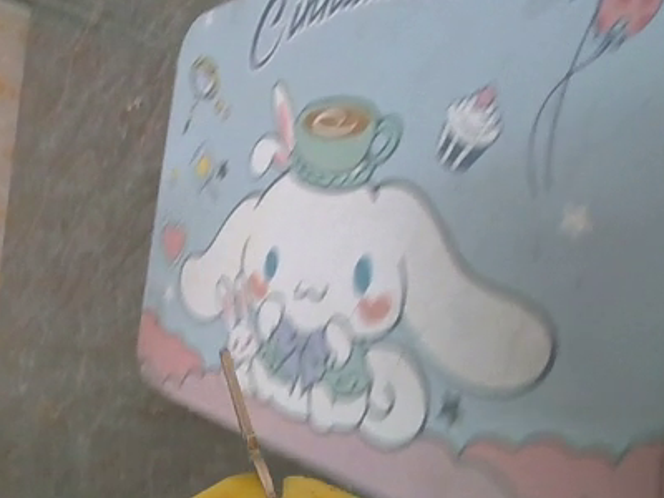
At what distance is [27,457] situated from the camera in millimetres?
502

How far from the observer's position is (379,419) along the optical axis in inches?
5.38

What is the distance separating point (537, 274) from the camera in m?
0.115

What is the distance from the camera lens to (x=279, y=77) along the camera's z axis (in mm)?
180

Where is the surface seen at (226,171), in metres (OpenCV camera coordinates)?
(-0.032, -0.023, 0.194)

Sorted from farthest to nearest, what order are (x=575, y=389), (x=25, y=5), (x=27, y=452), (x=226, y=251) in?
(x=25, y=5)
(x=27, y=452)
(x=226, y=251)
(x=575, y=389)

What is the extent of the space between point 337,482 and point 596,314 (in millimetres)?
69

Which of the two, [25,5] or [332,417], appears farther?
[25,5]

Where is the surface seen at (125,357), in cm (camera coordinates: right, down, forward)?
(-12.9, 6.8, 39.5)

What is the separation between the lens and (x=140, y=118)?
16.86 inches

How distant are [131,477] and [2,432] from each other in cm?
26.6

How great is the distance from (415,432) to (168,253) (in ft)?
0.386

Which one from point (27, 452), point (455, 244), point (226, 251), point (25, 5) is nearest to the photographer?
point (455, 244)

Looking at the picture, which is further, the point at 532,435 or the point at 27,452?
the point at 27,452

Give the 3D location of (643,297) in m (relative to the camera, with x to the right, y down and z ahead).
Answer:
(0.047, 0.007, 0.101)

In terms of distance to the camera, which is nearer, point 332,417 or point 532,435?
point 532,435

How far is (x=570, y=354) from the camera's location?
108 millimetres

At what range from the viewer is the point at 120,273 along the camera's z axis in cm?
41.7

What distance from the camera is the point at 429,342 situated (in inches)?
5.11

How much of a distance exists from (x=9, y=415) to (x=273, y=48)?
0.497 metres

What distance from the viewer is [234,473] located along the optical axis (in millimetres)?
295

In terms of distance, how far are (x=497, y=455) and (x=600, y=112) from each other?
0.061 m

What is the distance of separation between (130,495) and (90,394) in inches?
3.54
